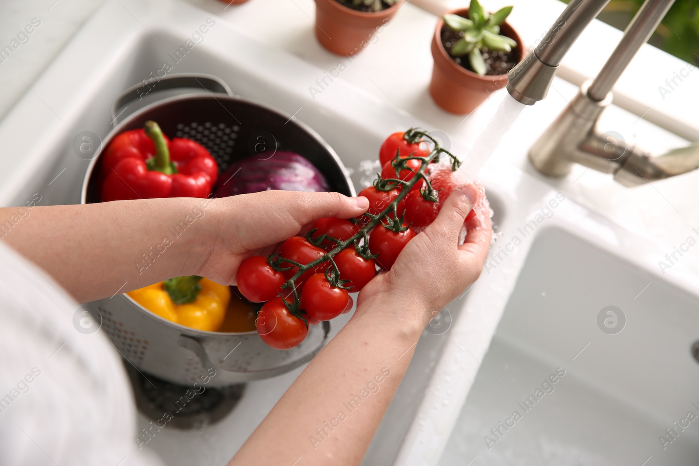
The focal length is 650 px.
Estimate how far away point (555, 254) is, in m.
0.567
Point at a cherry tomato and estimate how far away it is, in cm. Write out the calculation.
Position in the image: (258, 279)
Opposite edges: (240, 264), (276, 295)
Apparent size = √((276 - 240)² + (295 - 264)²) = 48 px
True size ≈ 3.1 cm
Distance from the camera = focal length × true size / apparent size = 650 × 3.1 / 48 = 42.0 cm
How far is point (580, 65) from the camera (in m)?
0.641
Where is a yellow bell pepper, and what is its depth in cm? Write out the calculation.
Position in the image: (187, 301)
Opposite edges: (126, 293), (227, 307)
Apparent size = √((227 - 126)² + (307 - 293)²) = 102 px
True size ≈ 7.8 cm
Distance from the camera = focal length × true size / apparent size = 650 × 7.8 / 102 = 49.7 cm
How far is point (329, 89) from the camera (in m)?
0.580
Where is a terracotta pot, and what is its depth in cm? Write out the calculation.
Position in the image: (462, 80)
Opposite edges: (438, 105), (506, 24)
Apparent size = √((506 - 438)² + (105 - 24)²) = 106 px
True size ≈ 9.0 cm
Distance from the camera = focal length × true size / apparent size = 650 × 9.0 / 106 = 55.2 cm
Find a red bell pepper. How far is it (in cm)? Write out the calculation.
Position in the image: (156, 167)
Opposite edges: (103, 164), (217, 168)
Apparent size = √((217 - 103)² + (168 - 164)²) = 114 px
True size ≈ 9.0 cm
Distance from the camera = focal length × true size / apparent size = 650 × 9.0 / 114 = 51.3 cm
